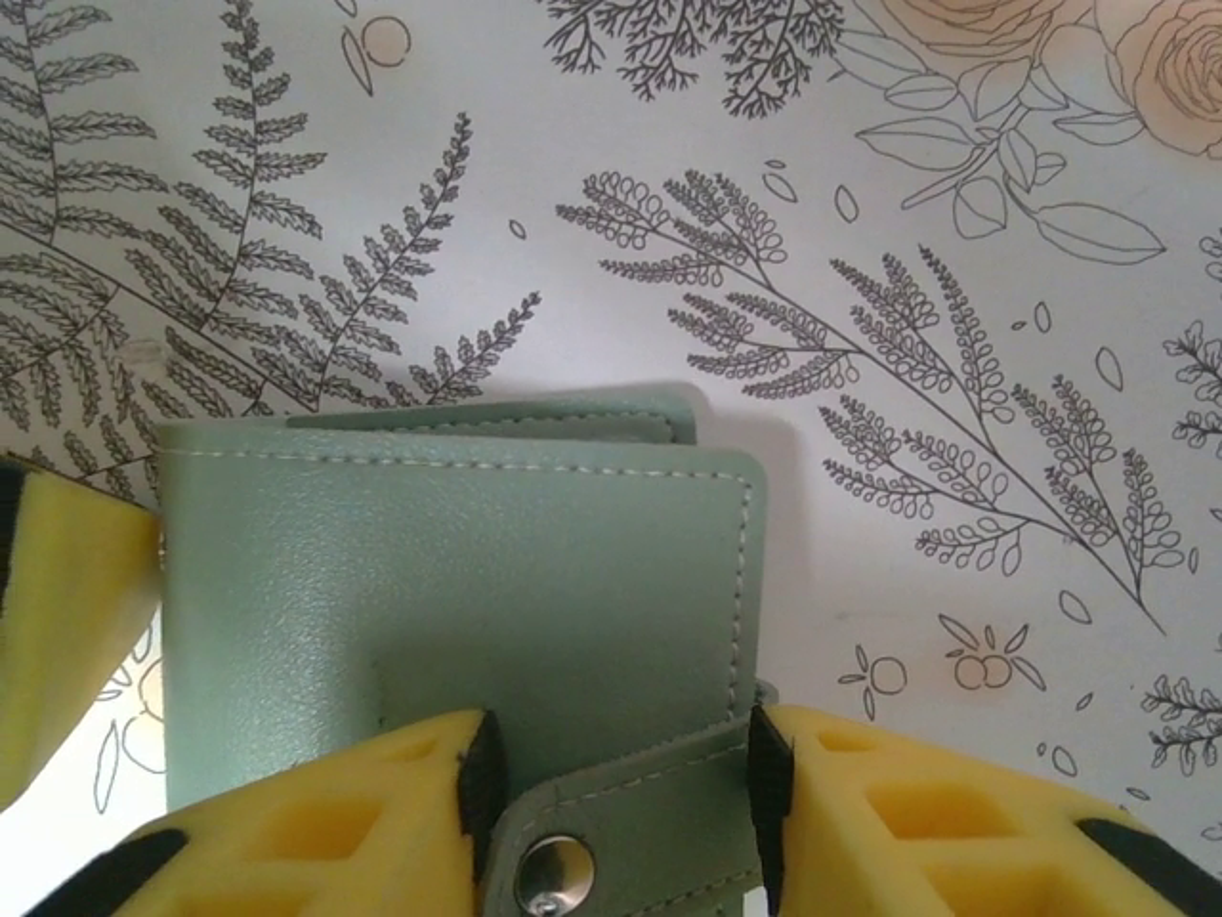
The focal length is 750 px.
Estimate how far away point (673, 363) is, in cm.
11.1
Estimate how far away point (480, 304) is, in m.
0.109
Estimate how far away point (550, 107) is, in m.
0.110
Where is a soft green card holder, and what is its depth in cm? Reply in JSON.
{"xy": [545, 564], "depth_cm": 9.2}
